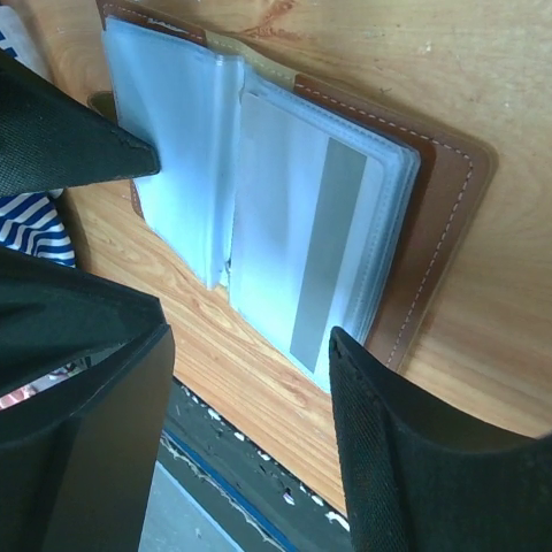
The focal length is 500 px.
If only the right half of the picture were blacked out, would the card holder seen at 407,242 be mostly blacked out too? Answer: yes
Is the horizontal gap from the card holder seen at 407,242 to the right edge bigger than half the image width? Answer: no
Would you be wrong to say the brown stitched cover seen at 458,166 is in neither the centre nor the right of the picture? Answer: yes
